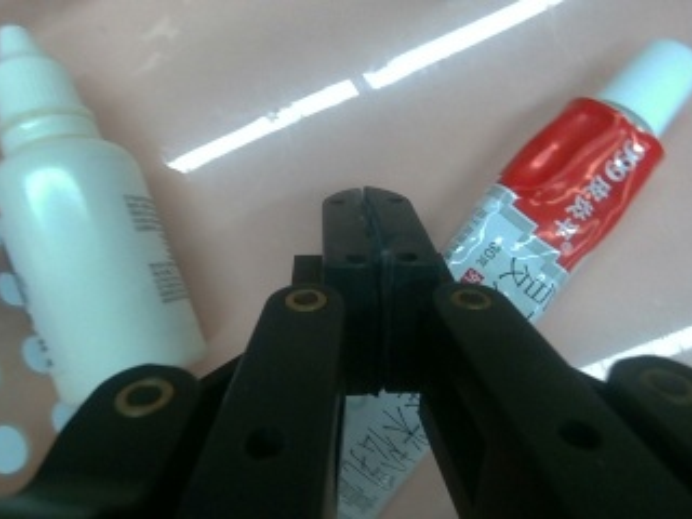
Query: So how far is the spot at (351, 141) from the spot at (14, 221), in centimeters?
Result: Estimated: 7.4 centimeters.
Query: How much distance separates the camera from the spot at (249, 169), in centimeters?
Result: 11.6 centimeters from the camera.
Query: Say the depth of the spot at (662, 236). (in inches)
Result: Approximately 4.2 inches.
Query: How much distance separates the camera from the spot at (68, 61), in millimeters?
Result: 119 millimeters.
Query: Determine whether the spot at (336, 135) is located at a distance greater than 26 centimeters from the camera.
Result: no
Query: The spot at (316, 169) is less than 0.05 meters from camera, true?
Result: no
